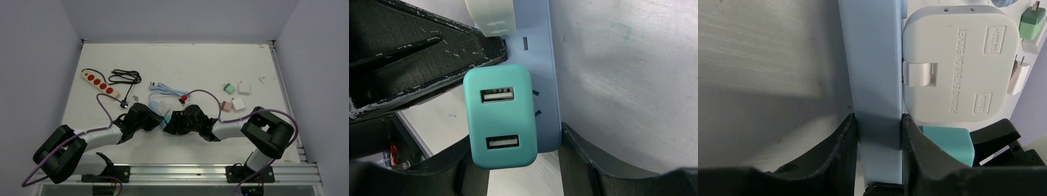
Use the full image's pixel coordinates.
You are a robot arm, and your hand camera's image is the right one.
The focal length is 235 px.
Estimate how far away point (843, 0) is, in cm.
10.6
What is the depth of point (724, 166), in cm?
11.5
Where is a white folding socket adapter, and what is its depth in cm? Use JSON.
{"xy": [957, 71], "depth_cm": 12.7}
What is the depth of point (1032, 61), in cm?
59.2
